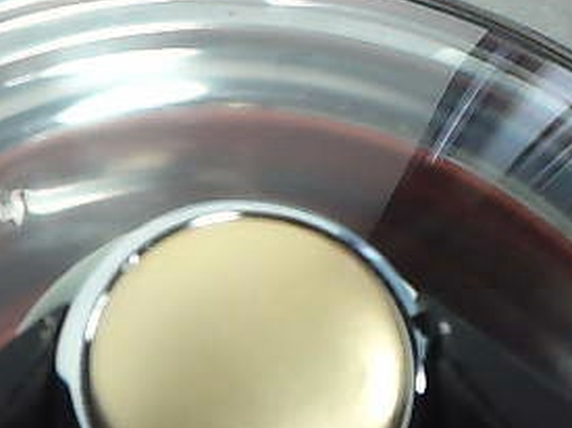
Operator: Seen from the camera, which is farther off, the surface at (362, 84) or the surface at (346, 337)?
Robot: the surface at (362, 84)
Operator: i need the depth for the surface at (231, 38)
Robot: 19.8 cm
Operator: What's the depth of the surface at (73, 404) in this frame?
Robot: 11.1 cm
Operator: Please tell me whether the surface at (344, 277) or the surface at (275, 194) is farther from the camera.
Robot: the surface at (275, 194)
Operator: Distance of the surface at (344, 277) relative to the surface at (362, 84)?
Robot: 8.4 cm
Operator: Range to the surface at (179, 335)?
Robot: 11.3 cm
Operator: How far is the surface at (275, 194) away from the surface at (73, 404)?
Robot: 9.5 cm
